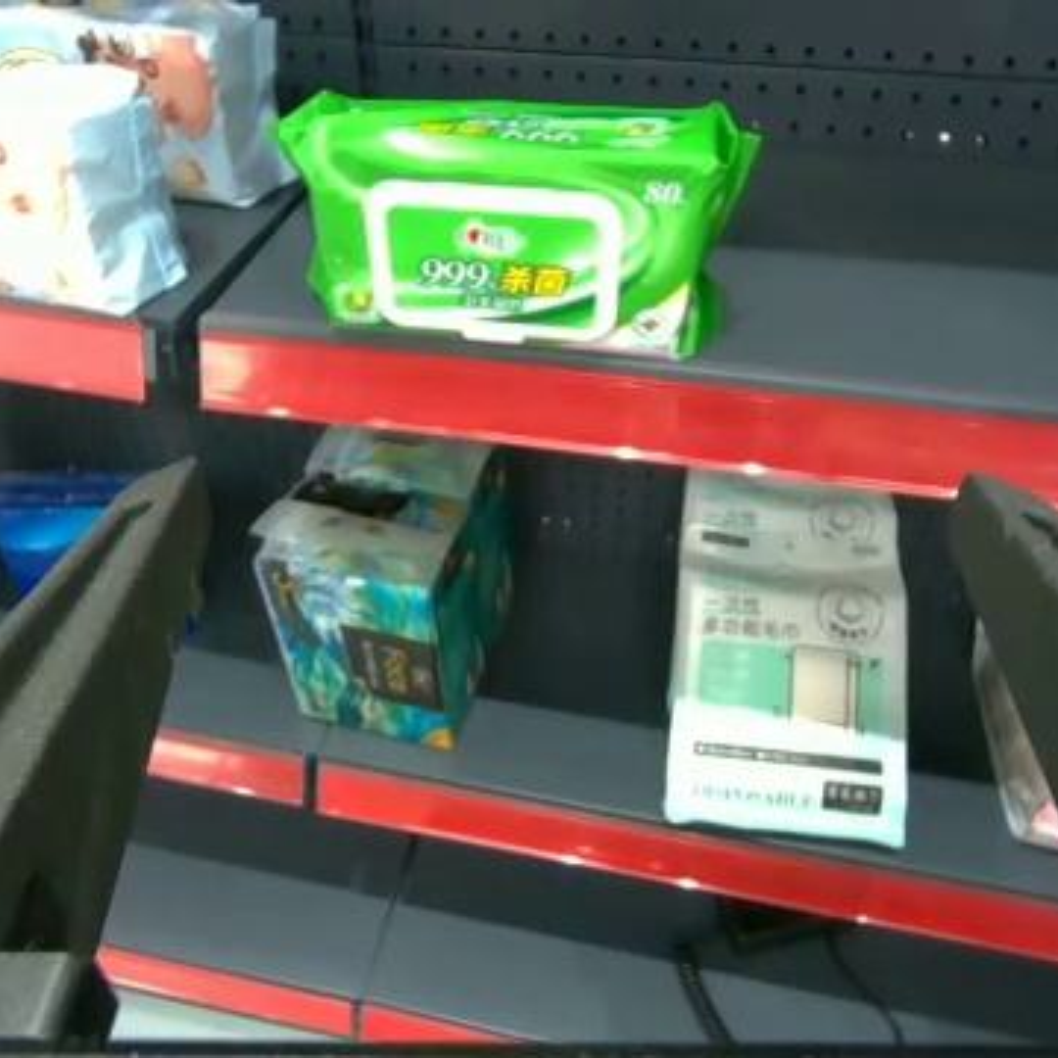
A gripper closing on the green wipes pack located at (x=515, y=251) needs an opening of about 10 cm.
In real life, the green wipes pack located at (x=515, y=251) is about 18 cm long.
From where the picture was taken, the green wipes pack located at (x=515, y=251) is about 43 cm away.
